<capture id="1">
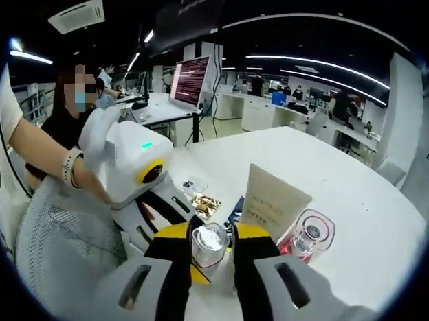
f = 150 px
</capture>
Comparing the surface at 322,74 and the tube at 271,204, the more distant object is the surface at 322,74.
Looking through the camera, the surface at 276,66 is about 13.5 feet away.
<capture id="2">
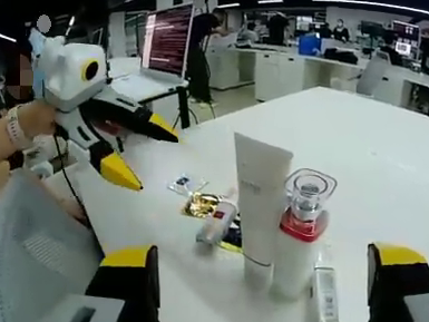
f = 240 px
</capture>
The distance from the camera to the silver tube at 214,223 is 1.1 feet.
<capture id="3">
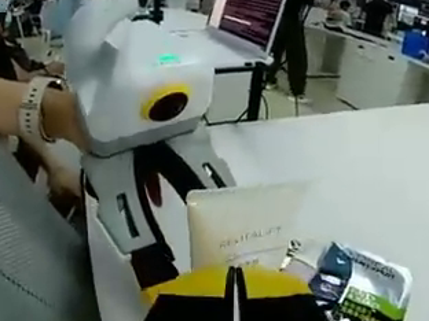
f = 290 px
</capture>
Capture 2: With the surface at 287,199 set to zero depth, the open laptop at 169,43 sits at 1.6 feet.
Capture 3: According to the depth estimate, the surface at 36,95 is 0.7 feet from the camera.
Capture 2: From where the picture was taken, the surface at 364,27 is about 12.1 feet away.
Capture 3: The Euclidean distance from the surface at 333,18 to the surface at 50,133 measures 14.0 feet.
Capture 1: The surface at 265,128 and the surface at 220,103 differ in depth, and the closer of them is the surface at 265,128.
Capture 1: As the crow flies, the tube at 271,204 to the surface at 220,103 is 11.8 feet.
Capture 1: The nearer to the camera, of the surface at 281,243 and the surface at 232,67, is the surface at 281,243.
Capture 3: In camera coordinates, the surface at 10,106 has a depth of 0.7 feet.
